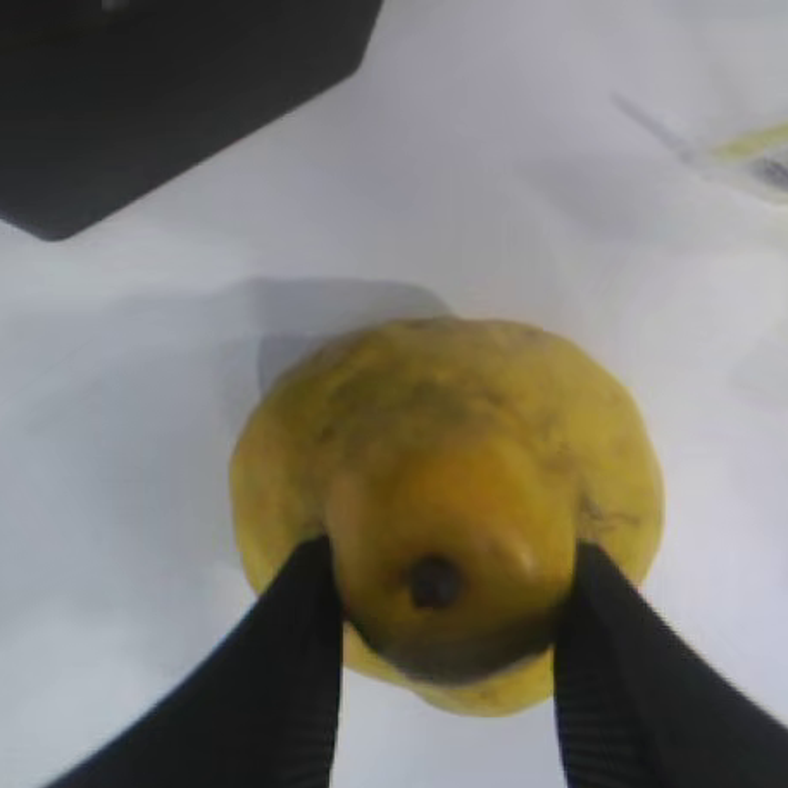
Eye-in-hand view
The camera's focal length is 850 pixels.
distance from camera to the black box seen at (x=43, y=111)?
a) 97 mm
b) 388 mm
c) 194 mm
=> a
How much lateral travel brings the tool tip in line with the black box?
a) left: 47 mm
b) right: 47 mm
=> a
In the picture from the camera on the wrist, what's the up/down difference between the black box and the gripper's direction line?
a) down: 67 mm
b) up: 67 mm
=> b
